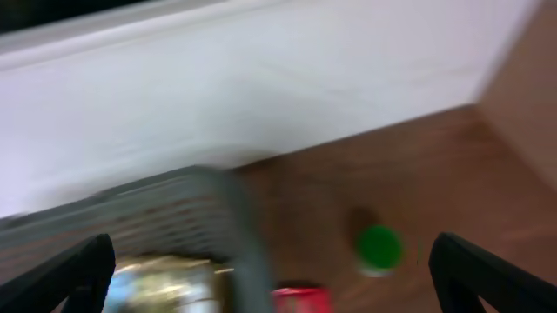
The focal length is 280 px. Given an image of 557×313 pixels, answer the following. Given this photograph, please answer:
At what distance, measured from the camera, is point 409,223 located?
0.552 meters

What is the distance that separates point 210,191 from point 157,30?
0.243 m

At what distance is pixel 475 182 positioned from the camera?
587 mm

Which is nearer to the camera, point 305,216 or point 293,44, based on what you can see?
point 293,44

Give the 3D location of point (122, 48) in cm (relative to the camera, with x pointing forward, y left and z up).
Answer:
(40.9, 22.4, 15.6)

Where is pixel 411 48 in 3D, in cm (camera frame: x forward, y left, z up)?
(53.3, -25.7, 20.4)

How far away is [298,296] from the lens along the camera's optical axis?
0.483 metres

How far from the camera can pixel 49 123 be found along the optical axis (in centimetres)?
46.3

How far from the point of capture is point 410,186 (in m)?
0.599

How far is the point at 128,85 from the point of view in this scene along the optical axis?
0.448 meters

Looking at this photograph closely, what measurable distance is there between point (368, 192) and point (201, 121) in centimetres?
37.6

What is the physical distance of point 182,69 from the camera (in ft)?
1.482

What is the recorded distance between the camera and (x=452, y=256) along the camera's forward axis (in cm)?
8.3

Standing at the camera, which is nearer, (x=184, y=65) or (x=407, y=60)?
(x=184, y=65)

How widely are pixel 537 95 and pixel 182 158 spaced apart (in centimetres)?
73.7

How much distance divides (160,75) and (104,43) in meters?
0.085

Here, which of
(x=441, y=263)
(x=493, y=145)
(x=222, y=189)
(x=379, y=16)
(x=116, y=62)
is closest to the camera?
(x=441, y=263)
